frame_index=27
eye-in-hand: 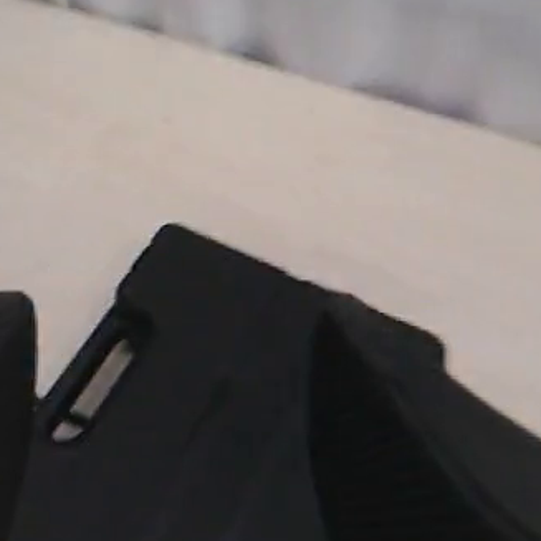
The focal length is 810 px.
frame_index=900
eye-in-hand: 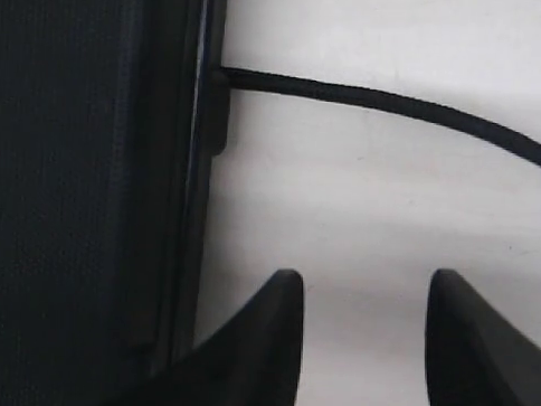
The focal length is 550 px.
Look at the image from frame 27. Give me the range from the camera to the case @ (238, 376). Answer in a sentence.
The camera sees the case @ (238, 376) at a depth of 0.510 meters.
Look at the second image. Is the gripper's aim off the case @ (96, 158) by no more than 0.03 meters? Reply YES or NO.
NO.
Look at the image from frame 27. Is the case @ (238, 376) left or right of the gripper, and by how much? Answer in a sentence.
Lining my fingers up with the case @ (238, 376) takes a sideways move of 0.056 meters to the right.
